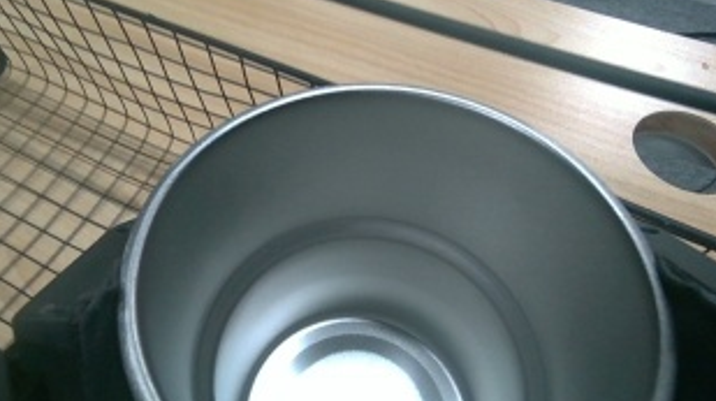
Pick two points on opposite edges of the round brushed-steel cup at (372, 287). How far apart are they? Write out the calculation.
Actual size ≈ 7.8 cm
Edges: (123, 287), (656, 287)
Apparent size = 656 − 123 = 533 px
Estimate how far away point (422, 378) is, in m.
0.122
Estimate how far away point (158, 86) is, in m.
0.262
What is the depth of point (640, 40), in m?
0.279
